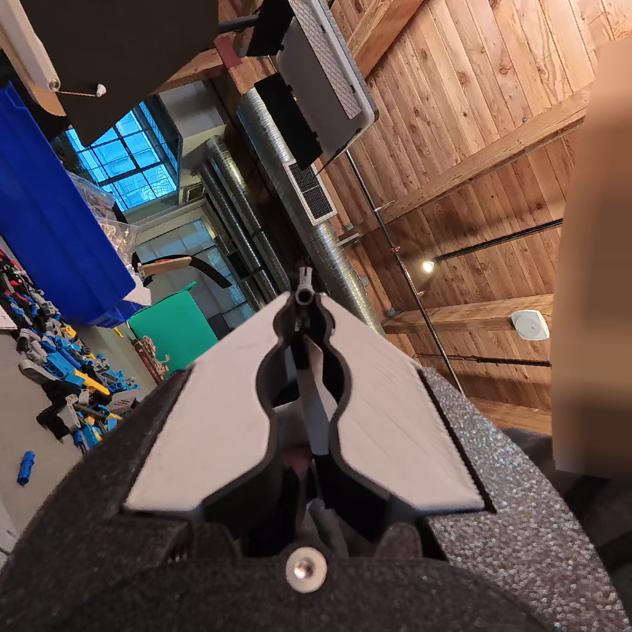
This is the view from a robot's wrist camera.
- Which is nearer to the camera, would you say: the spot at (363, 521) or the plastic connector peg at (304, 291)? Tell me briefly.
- The spot at (363, 521) is closer to the camera.
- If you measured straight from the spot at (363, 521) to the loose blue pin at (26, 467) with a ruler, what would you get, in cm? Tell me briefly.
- About 21.3 centimeters, straight-line.
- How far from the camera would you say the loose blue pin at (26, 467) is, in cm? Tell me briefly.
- Roughly 19.5 centimeters.
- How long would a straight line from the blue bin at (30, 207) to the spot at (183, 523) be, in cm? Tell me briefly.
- My estimate is 53.9 centimeters.
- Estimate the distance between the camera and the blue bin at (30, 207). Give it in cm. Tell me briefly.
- I'd say 45.3 centimeters.
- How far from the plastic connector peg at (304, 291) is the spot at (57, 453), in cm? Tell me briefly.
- Roughly 23.0 centimeters.
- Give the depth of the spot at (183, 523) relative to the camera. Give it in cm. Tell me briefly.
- I'd say 5.9 centimeters.
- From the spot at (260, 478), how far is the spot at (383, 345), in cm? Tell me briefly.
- Estimated: 5.2 centimeters.
